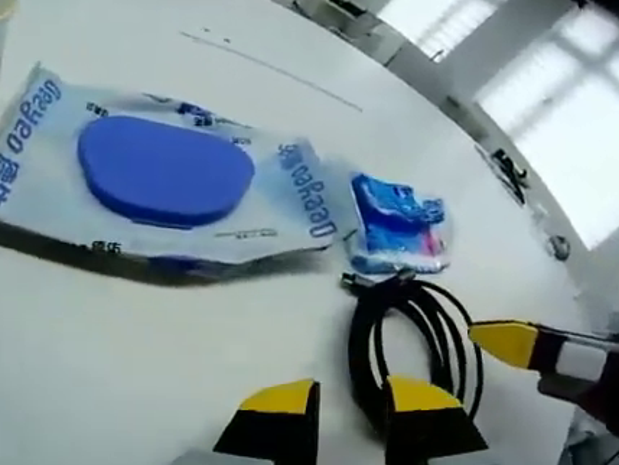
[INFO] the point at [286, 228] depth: 6.7 inches.
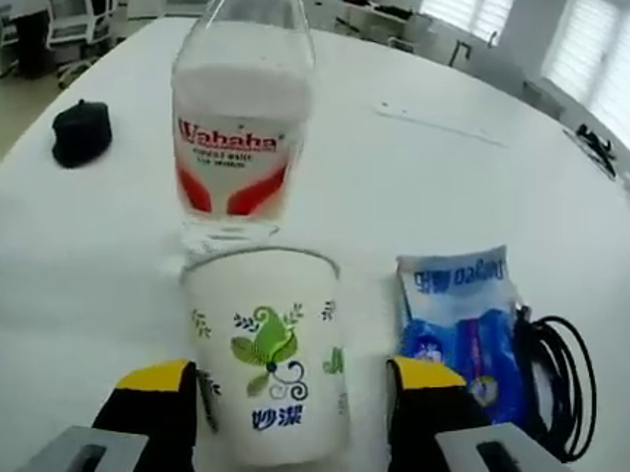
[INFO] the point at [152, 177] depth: 8.8 inches.
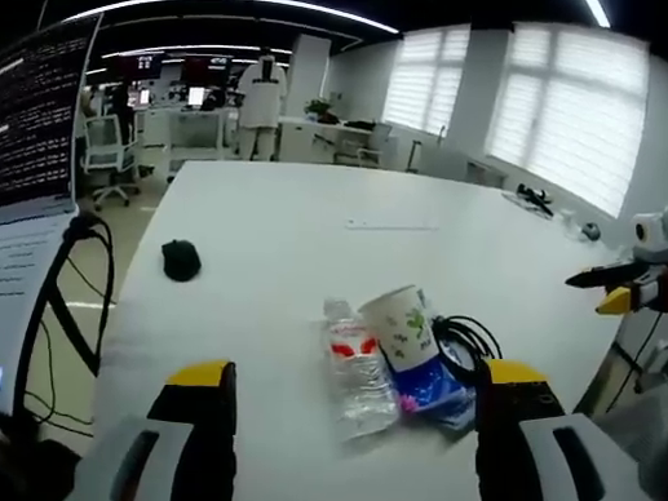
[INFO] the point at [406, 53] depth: 154.3 inches.
